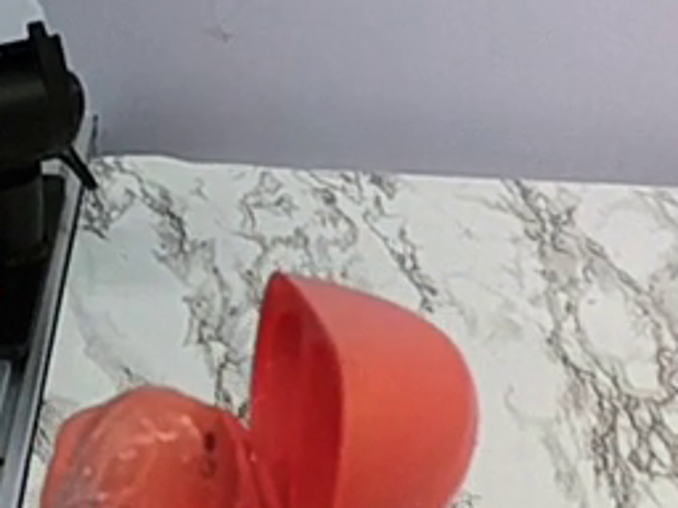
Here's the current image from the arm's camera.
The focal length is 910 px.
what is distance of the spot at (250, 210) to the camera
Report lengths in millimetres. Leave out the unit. 652
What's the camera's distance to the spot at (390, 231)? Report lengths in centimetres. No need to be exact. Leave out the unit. 66
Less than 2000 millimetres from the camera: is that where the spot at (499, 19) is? yes
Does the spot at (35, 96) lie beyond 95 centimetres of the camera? no
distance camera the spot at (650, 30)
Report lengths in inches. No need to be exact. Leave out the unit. 31
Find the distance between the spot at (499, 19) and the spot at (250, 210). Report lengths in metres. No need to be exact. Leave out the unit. 0.28
